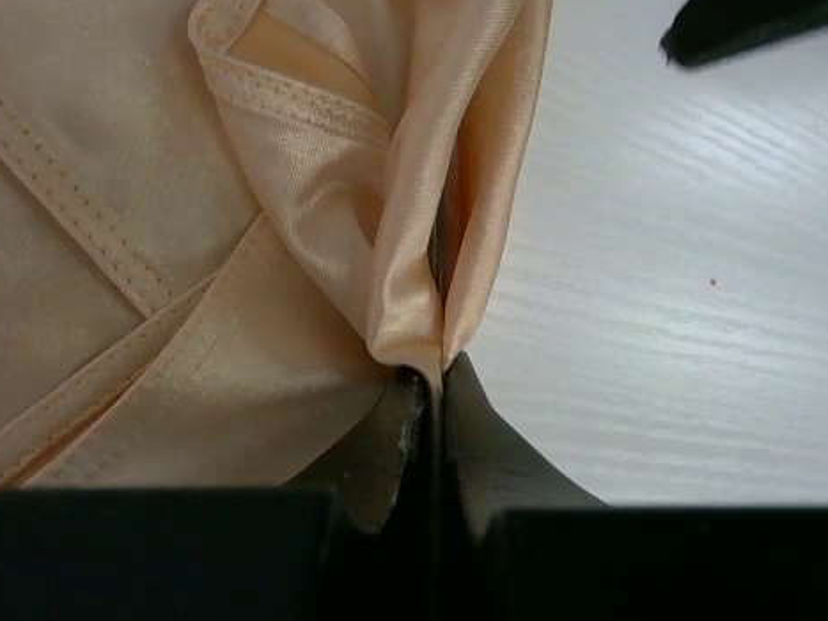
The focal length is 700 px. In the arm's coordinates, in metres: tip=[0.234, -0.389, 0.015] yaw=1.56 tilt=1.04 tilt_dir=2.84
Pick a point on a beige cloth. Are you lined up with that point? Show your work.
Beige cloth: at (174, 87)
Where the gripper would land if lowered straight down: (419, 367)
Offset right in the image ≈ -0.053 m
Offset up in the image ≈ 0.053 m
Image right, in the arm's axes = (cos(yaw), sin(yaw)) = (cos(1.56), sin(1.56)) = (0.011, 1.000)
Image up, in the arm's axes = (-sin(yaw), cos(yaw)) = (-1.000, 0.011)
Move = offset right * image right + offset up * image up = -0.053 * (0.011, 1.000) + 0.053 * (-1.000, 0.011) = (-0.054, -0.052) m
New position = tip + move = (0.234, -0.389) + (-0.054, -0.052) = (0.180, -0.441) m
Distance to move = sqrt((-0.054)^2 + (-0.052)^2) = 0.075 m
Lined up (within 0.02 m)? 0.075 >= 0.02, so no
